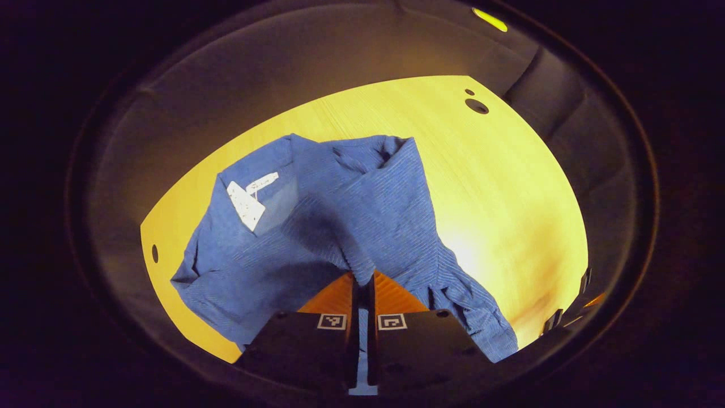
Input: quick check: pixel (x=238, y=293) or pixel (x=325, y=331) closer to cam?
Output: That's pixel (x=325, y=331).
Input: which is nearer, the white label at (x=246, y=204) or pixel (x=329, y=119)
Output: It's the white label at (x=246, y=204).
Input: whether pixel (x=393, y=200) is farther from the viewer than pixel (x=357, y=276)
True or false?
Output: True.
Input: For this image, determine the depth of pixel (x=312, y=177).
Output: 21.5 centimeters from the camera.
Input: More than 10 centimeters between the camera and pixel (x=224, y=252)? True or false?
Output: True.
